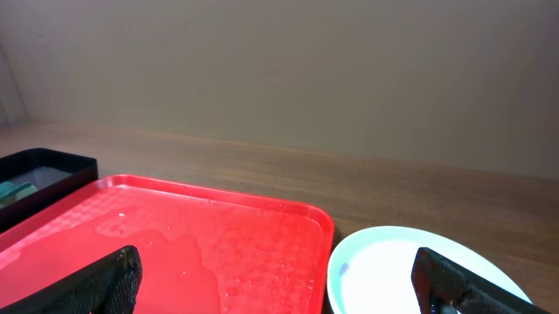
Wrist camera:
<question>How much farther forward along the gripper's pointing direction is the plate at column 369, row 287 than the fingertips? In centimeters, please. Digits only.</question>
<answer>14</answer>
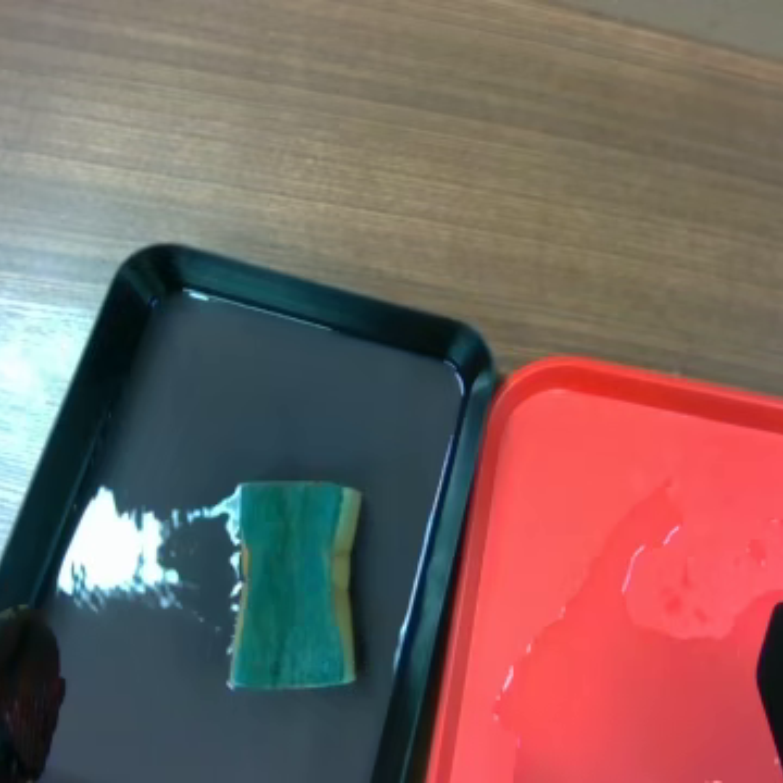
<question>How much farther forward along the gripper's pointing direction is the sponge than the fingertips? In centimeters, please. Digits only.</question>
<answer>16</answer>
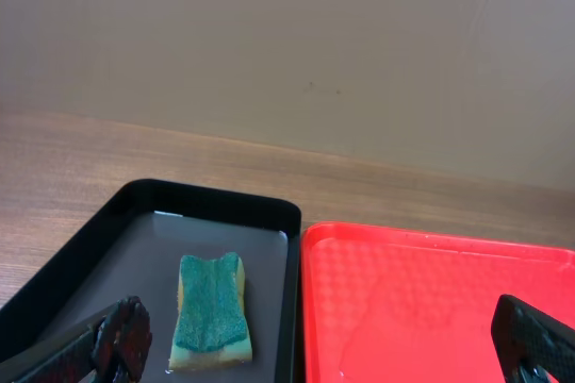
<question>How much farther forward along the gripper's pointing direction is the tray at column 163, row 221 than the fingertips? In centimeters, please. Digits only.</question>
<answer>25</answer>
